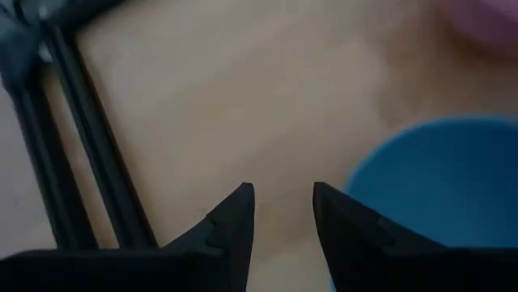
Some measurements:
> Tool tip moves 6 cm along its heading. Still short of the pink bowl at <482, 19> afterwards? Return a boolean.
true
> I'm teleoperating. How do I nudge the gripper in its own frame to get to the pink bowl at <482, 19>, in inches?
Move 6.6 in right, 3.2 in up and 5.3 in forward.
